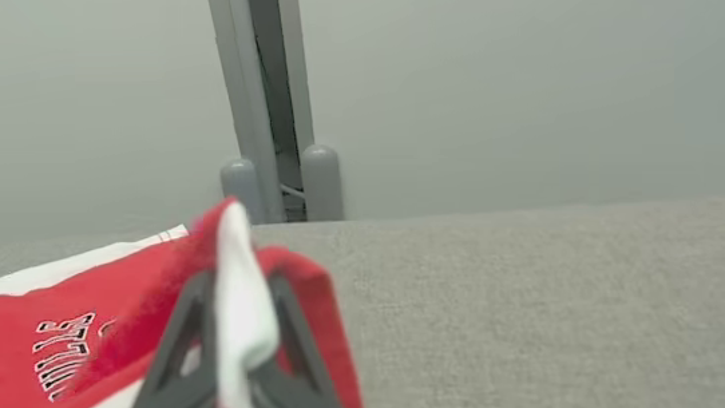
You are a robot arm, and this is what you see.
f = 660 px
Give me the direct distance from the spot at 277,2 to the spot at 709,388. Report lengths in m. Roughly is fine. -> 0.49m
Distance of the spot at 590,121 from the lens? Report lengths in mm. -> 677mm
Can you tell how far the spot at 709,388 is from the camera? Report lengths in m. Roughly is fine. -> 0.24m
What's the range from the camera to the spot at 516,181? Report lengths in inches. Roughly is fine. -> 28in
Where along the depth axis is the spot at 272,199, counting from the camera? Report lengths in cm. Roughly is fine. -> 71cm
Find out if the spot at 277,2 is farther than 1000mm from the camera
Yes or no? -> no
